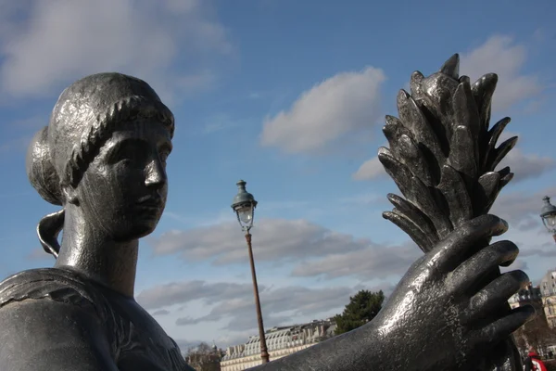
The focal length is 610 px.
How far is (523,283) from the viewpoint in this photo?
2312 mm

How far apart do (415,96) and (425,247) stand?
0.65 meters

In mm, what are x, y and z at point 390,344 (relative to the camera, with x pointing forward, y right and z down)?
(2400, 447, 630)

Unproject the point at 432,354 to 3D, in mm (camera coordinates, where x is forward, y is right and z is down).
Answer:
(2326, 593, 650)

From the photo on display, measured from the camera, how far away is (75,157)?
2.49 metres

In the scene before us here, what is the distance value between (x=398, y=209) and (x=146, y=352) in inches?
47.7

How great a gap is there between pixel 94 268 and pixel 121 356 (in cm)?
48

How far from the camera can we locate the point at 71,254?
2.57m

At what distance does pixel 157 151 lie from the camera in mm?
2561

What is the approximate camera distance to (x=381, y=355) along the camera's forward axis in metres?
2.41

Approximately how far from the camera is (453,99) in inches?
97.7

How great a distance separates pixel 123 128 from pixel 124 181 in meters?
0.22

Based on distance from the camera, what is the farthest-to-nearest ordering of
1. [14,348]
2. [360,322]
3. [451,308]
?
[360,322] → [451,308] → [14,348]

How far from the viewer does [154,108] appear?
257 centimetres

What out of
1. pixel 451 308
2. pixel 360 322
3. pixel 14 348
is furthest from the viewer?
pixel 360 322

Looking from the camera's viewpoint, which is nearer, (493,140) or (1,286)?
(1,286)

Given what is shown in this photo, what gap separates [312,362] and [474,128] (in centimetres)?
118

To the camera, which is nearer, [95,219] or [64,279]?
[64,279]

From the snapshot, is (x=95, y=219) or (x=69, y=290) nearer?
(x=69, y=290)

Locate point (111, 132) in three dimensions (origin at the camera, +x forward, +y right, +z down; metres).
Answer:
(2.45, -0.67, -0.22)

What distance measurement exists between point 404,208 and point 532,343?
68.3 m

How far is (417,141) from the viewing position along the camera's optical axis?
2.55 m

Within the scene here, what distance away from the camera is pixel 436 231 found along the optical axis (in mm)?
2529
